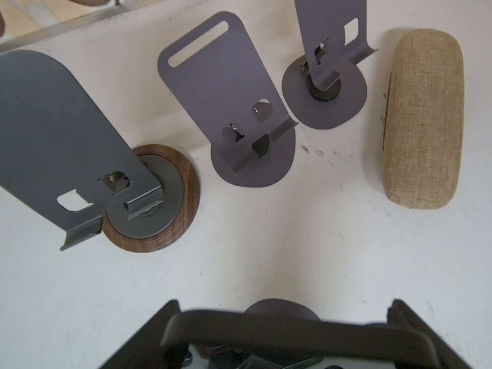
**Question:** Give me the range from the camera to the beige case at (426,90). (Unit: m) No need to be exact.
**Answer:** 0.22 meters

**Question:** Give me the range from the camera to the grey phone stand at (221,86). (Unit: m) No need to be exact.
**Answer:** 0.16 meters

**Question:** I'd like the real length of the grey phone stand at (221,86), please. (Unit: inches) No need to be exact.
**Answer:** 5 inches

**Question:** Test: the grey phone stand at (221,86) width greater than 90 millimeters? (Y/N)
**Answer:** N

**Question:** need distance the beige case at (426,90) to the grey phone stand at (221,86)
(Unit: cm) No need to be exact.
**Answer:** 17 centimeters

